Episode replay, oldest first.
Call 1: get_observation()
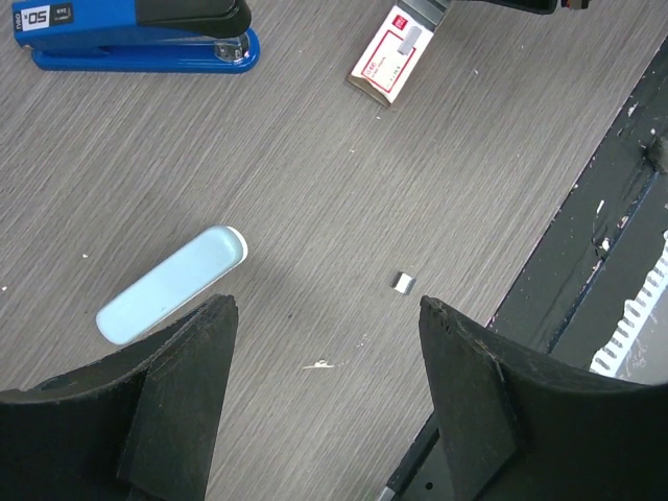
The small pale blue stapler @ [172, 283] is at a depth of 9.9 inches.
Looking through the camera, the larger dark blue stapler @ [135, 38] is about 10.2 inches away.
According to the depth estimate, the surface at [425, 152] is 13.0 inches from the camera.
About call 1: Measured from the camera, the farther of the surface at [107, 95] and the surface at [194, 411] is the surface at [107, 95].
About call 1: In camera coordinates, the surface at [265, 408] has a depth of 12.1 inches.
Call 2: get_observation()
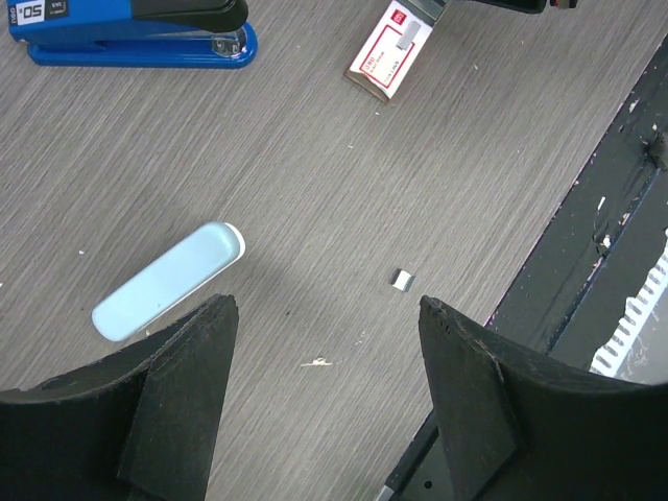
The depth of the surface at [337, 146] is 12.4 inches.
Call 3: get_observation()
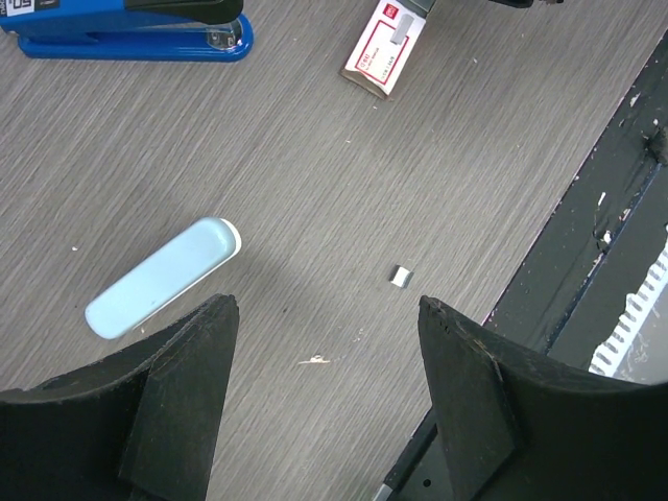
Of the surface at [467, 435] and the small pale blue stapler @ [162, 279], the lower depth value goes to the surface at [467, 435].
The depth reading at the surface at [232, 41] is 11.3 inches.
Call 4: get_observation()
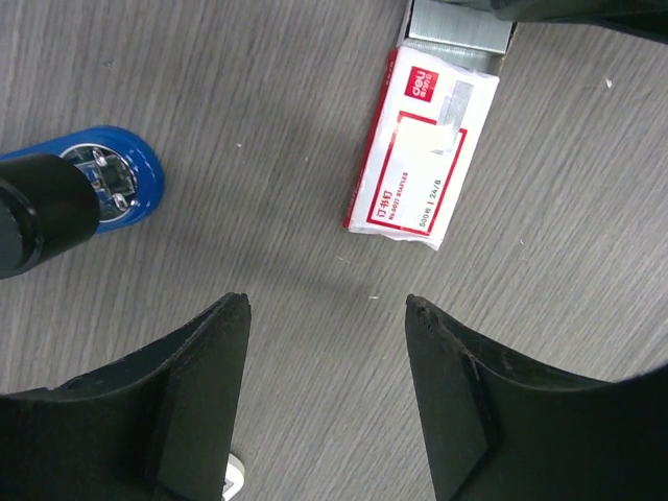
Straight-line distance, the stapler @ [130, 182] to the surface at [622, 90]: 7.6 inches.
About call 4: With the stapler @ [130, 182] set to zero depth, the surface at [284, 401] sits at 2.0 inches.
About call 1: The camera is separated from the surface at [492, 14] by 13.5 inches.
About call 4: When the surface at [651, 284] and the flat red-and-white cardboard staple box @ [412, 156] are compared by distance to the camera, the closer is the flat red-and-white cardboard staple box @ [412, 156].
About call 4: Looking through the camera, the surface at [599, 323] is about 7.8 inches away.
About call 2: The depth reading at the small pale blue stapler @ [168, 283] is 9.8 inches.
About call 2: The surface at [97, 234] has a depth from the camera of 11.3 inches.
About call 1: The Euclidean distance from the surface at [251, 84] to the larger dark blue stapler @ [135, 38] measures 3.2 inches.
